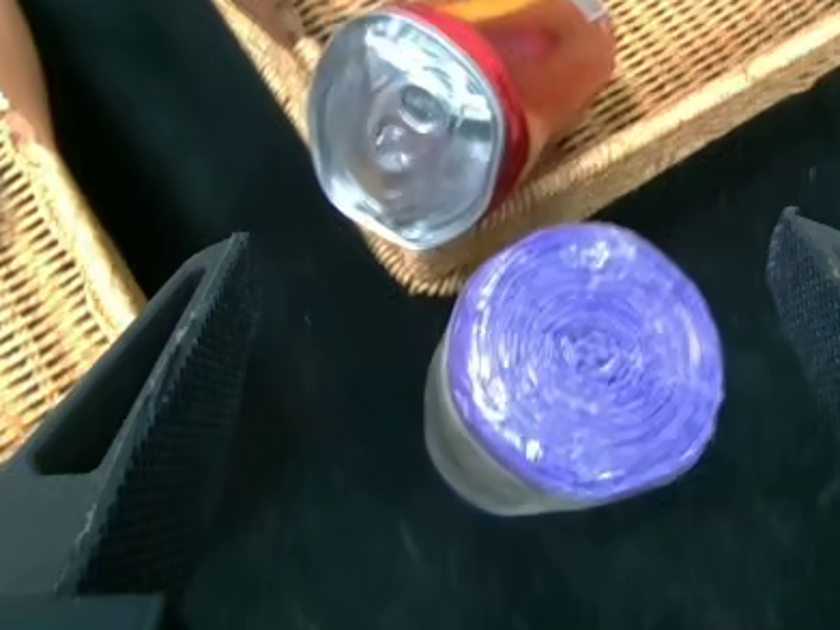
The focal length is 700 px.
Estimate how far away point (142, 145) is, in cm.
27.9
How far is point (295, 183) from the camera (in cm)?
28.2
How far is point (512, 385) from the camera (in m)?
0.151
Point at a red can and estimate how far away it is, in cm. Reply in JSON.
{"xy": [458, 78], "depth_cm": 15.6}
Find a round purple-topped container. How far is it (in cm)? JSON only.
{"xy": [578, 362], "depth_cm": 15.5}
